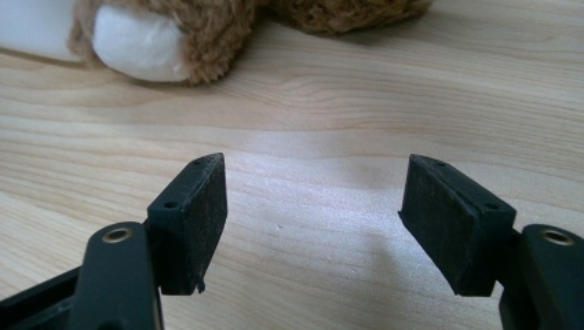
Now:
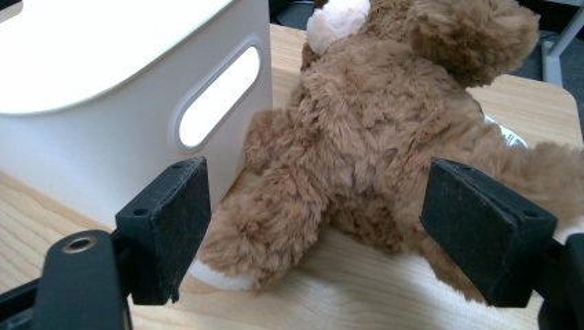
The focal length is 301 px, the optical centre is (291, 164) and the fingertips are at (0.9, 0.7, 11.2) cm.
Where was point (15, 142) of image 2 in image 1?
out of view
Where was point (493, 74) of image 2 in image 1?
out of view
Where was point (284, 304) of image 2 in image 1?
[235, 103]
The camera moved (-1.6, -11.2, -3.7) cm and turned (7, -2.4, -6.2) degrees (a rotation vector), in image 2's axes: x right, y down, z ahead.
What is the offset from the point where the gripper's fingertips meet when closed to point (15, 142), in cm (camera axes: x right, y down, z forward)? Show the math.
In image 1: out of view, so can't triangulate
Depth by eye ≈ 13.0 cm
Right of the camera = (x − centre x) × depth ÷ focal length = (15 − 291) × 13.0 ÷ 301 = -11.9 cm
Down from the camera = (y − centre y) × depth ÷ focal length = (142 − 164) × 13.0 ÷ 301 = -1.0 cm
Offset = (right, down, depth) − fingertips = (-11.9, -1.0, 13.0) − (0.9, 0.7, 11.2) = (-12.8, -1.7, 1.8) cm
Between the fingers? no
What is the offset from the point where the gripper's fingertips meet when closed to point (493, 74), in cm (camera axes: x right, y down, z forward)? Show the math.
In image 1: out of view, so can't triangulate
Depth by eye ≈ 16.3 cm
Right of the camera ≈ 11.1 cm
Down from the camera ≈ -4.9 cm
Offset = (right, down, depth) − fingertips = (11.1, -4.9, 16.3) − (0.9, 0.7, 11.2) = (10.2, -5.6, 5.1) cm
Between the fingers? no
